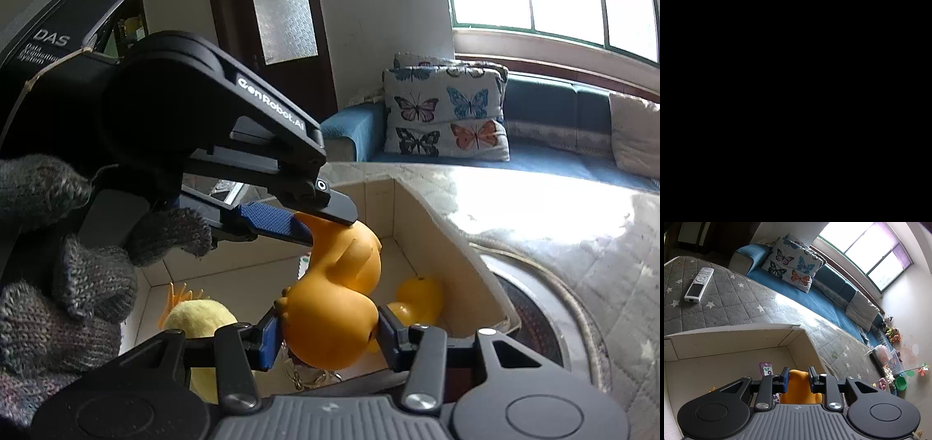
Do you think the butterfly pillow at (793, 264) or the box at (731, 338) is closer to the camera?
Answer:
box
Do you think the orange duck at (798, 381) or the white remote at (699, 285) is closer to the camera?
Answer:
orange duck
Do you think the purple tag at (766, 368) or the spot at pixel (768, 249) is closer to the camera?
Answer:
purple tag at (766, 368)
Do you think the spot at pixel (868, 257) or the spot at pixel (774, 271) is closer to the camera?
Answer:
spot at pixel (774, 271)
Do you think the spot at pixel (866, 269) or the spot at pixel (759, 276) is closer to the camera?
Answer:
spot at pixel (759, 276)
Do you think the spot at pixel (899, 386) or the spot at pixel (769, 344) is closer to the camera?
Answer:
spot at pixel (769, 344)
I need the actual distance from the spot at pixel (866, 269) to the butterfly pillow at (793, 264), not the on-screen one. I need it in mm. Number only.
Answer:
1902
